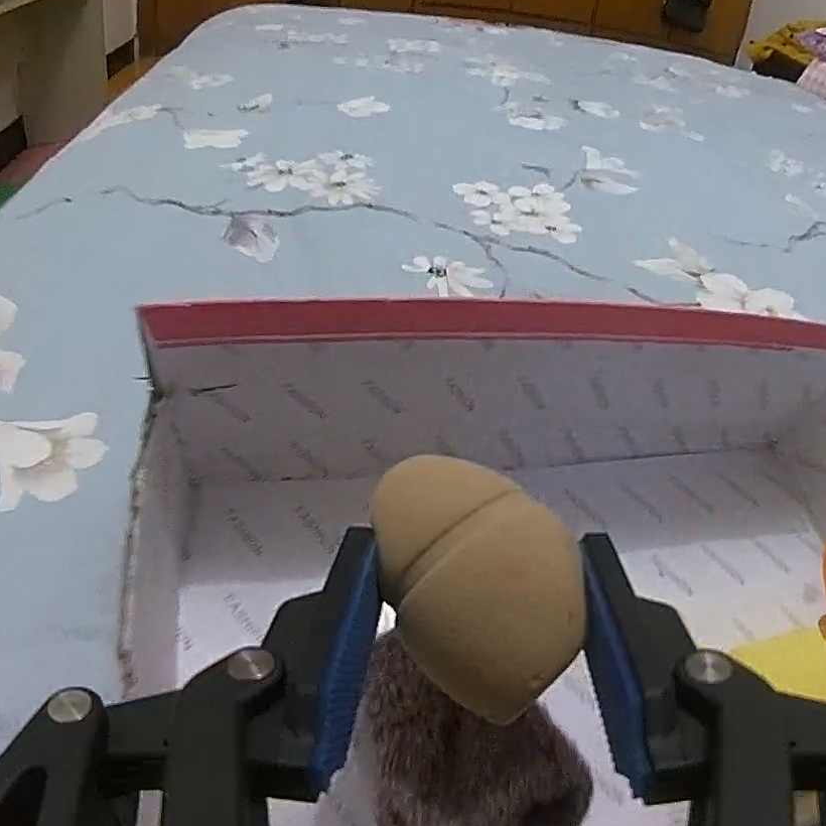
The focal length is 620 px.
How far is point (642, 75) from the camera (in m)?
0.99
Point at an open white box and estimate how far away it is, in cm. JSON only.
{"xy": [498, 395], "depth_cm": 21.8}
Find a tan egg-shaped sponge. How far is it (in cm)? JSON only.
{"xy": [484, 588], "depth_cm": 10.2}
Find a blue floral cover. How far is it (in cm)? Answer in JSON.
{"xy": [498, 154], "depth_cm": 51.6}
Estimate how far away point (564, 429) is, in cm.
24.2
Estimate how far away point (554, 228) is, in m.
0.42
